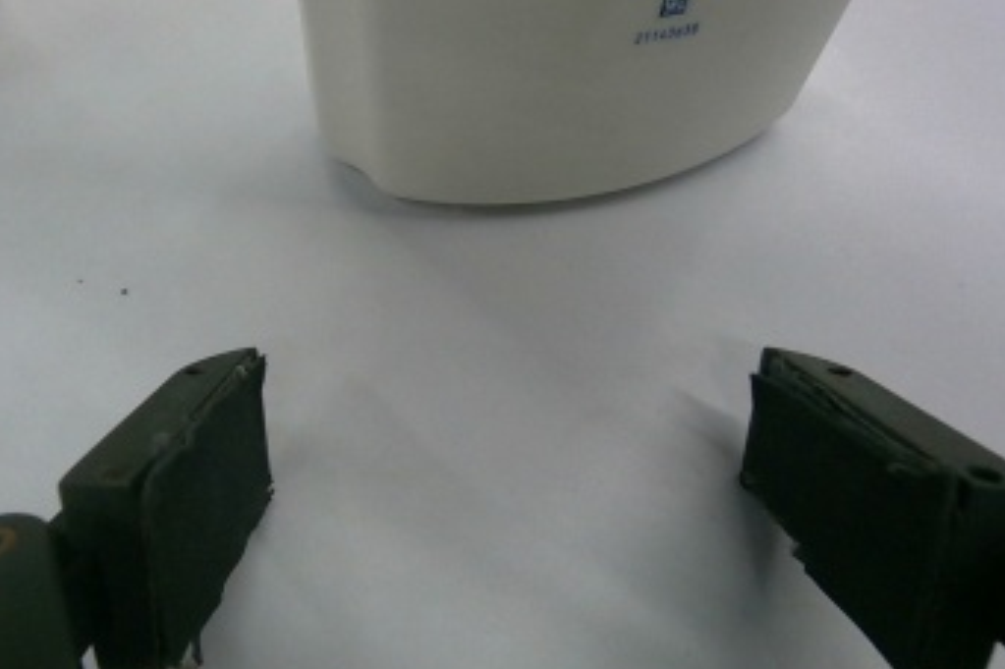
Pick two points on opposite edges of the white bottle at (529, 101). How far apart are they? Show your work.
Physical span ≈ 9.5 cm
Edge pixels: (316, 101), (794, 101)
Span in pixels = 794 − 316 = 478 px
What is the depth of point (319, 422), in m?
0.108
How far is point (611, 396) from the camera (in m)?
0.110
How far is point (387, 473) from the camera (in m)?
0.104
